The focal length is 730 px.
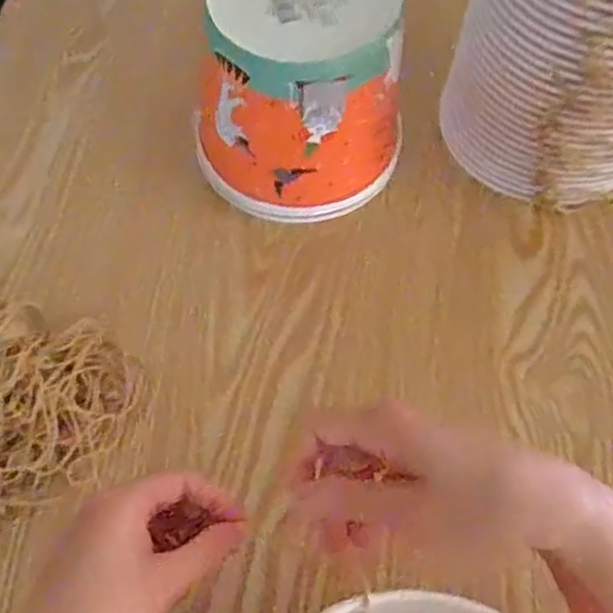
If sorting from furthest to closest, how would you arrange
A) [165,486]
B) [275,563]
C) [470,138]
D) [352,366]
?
[470,138]
[352,366]
[275,563]
[165,486]

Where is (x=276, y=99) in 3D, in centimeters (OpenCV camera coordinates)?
(-2.0, -13.4, 46.3)

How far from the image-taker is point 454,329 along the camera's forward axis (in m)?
0.52

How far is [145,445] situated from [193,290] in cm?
11.8

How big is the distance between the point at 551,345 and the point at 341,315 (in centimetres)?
14.2

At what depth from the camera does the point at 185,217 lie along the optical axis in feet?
1.82

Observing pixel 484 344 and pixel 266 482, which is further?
pixel 484 344

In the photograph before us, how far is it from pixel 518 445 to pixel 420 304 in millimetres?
113

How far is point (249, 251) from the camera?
0.54 m

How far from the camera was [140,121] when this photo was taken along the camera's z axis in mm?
595

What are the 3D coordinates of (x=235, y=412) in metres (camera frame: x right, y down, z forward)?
(-0.047, 0.070, 0.487)

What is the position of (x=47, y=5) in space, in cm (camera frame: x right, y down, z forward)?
(-23.8, -27.6, 63.7)

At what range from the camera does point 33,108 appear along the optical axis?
587 millimetres

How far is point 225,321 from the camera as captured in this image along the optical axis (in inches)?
20.32

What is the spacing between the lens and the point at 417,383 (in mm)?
505

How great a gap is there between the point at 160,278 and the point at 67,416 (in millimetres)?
125

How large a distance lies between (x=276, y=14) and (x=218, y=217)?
6.28 inches

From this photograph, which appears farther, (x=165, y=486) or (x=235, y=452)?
(x=235, y=452)

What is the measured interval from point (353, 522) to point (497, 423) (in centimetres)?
11.6

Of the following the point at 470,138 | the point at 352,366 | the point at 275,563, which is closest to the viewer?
the point at 275,563

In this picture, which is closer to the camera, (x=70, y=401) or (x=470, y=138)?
(x=70, y=401)

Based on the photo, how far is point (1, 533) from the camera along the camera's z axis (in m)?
0.43

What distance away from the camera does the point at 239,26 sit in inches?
17.91
